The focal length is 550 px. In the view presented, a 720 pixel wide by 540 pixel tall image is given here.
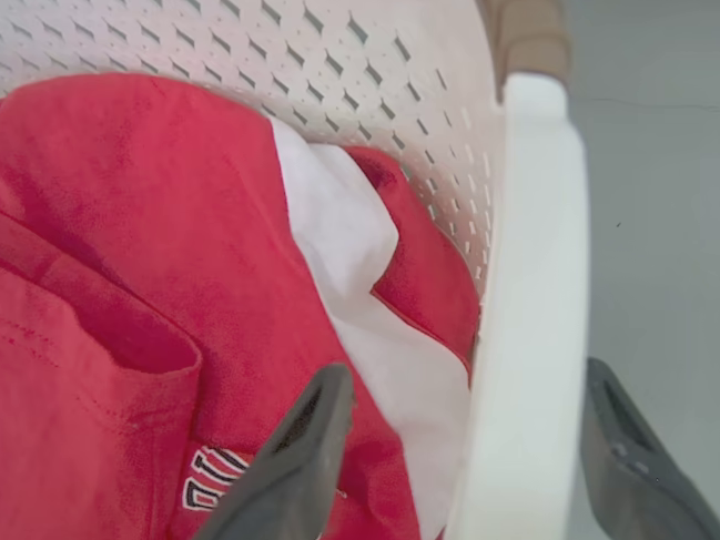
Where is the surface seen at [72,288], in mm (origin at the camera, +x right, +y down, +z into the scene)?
(-84, 6, 176)

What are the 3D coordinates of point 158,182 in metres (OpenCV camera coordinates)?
(-0.063, -0.028, 0.187)

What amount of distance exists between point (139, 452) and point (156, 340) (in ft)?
0.10

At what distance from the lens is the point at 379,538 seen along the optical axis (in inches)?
6.19

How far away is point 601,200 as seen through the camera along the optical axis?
0.688ft

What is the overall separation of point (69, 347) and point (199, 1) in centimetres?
10.0

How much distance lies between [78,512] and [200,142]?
113 millimetres

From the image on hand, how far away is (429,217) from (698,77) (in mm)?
136

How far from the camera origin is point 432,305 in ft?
0.55

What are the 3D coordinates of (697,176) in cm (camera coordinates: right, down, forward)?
(13.5, -3.8, 20.3)

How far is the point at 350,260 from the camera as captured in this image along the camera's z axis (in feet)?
0.54

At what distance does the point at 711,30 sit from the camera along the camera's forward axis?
0.21 meters

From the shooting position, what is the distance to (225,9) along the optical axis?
153mm

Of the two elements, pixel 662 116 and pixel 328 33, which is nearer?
pixel 328 33

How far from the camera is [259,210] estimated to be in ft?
0.57

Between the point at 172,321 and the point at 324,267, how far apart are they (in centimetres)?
4.9

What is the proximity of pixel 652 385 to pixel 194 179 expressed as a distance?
178 millimetres

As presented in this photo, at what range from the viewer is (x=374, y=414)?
0.511 ft

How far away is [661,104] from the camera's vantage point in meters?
0.21
